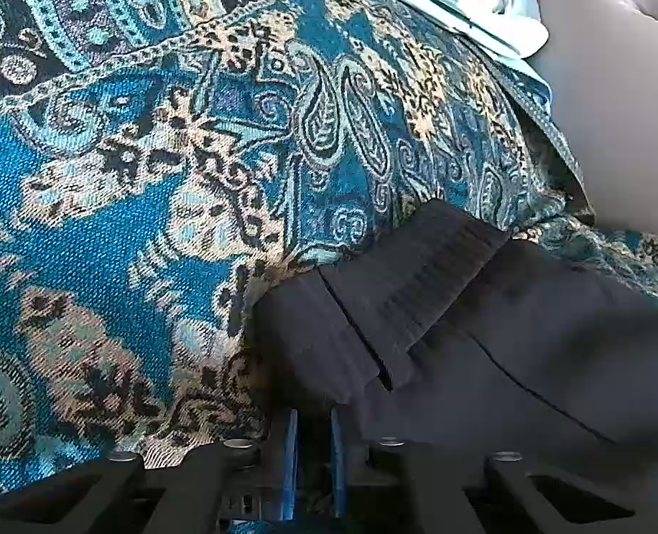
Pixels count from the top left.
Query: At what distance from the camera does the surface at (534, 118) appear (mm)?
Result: I'd say 450 mm.
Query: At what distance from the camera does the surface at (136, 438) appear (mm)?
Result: I'd say 145 mm.
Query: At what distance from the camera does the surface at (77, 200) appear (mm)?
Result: I'd say 145 mm.
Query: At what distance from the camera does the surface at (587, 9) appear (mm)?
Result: I'd say 485 mm.
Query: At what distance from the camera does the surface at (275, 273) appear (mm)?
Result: I'd say 200 mm.
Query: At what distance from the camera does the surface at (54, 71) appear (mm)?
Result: I'd say 154 mm.
